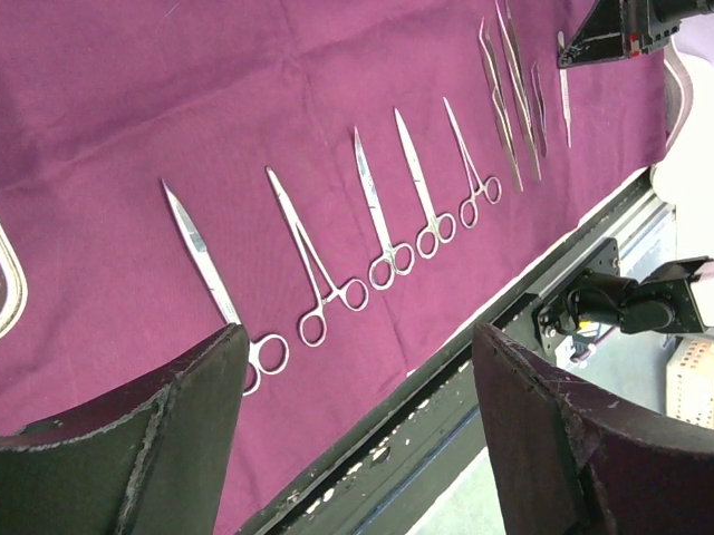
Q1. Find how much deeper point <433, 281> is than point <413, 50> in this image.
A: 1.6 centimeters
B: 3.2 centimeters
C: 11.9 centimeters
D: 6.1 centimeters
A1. D: 6.1 centimeters

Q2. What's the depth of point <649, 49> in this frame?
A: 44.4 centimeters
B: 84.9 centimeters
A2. A: 44.4 centimeters

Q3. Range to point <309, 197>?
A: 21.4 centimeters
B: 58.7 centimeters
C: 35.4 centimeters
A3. C: 35.4 centimeters

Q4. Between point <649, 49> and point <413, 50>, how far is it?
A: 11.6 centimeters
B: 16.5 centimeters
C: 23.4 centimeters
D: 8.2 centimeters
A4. C: 23.4 centimeters

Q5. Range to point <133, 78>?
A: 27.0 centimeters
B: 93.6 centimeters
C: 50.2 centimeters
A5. A: 27.0 centimeters

